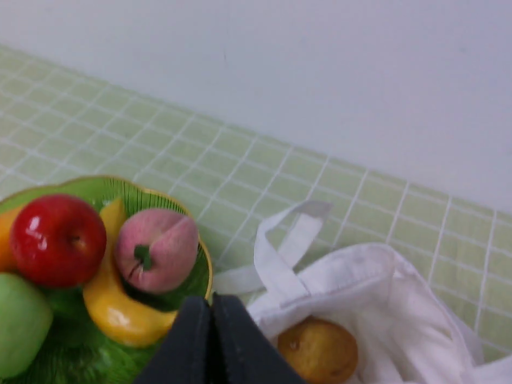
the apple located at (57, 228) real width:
8.0 centimeters
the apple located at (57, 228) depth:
41.2 centimeters
